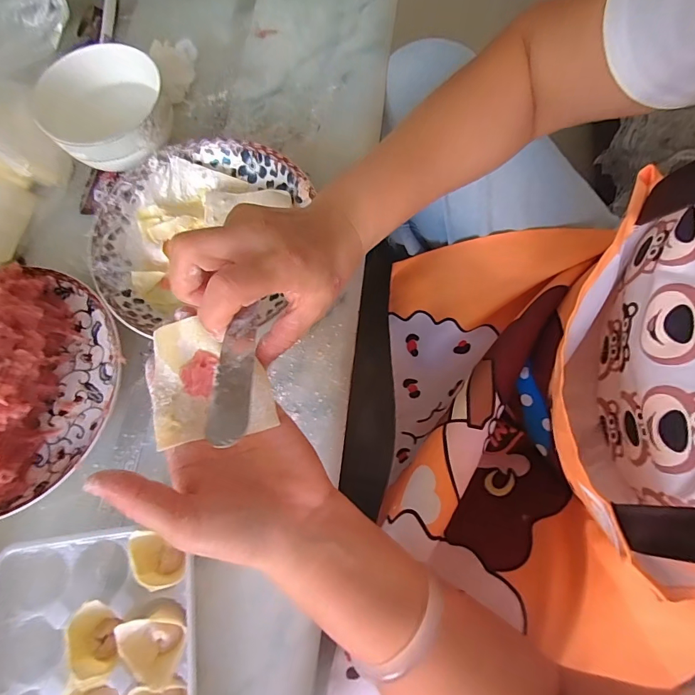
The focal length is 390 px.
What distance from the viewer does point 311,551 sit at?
0.212m

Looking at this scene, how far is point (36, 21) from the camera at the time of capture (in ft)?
1.134

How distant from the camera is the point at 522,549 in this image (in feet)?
1.099

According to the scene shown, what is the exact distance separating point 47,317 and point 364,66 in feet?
1.326

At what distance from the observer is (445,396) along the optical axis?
1.574ft

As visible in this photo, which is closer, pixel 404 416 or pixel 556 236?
pixel 556 236

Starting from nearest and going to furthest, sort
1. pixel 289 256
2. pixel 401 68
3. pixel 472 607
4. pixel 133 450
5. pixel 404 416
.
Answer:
pixel 289 256 < pixel 472 607 < pixel 133 450 < pixel 401 68 < pixel 404 416

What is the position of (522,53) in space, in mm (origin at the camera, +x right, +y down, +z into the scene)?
(123, -207, 275)

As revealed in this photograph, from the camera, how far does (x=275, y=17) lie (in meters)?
0.458

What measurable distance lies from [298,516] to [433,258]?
35.5 cm

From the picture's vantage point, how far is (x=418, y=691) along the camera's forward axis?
0.699 feet

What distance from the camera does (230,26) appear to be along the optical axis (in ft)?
1.597

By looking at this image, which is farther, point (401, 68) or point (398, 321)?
point (398, 321)

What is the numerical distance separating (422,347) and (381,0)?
1.339 ft

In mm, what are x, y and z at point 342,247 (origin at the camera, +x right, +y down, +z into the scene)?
(-3, -66, 260)

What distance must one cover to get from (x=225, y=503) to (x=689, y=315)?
27.7 centimetres

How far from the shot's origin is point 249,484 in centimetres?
21.7

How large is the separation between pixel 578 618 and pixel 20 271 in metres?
0.565

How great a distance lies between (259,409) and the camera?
0.240m

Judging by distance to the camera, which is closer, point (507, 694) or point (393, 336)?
point (507, 694)

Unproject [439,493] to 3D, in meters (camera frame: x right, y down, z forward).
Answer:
(0.073, 0.116, 0.310)

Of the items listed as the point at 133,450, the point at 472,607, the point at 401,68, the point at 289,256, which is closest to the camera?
the point at 289,256

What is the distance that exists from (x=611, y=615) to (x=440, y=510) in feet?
0.629
